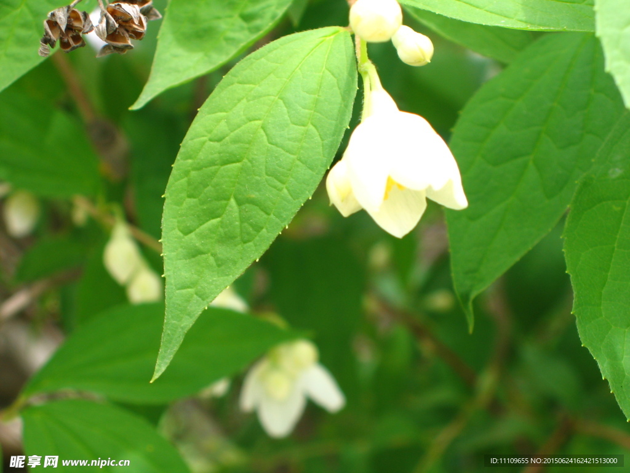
What is the depth value of the white flower petal at x=370, y=161? A rough figure will do.
The depth is 139 millimeters.
To pick up the white bell-shaped flower at x=394, y=167, how wide is it across? A rough figure will do.
My estimate is 19 millimeters.
What distance is the green leaf in background at x=251, y=165 from the camera at? A rough figure will do.
Its depth is about 140 millimeters.
How long is it, the green leaf in background at x=251, y=165? A rough figure will do.
Best guess, 61 millimeters.
Between the dried brown seed pod at x=64, y=29 and the green leaf in background at x=251, y=165, how far is it? A rough figure will do.
It's about 40 millimeters.
Guess how far the dried brown seed pod at x=64, y=29 is from the lens. A rough figure will do.
About 149 millimeters from the camera.
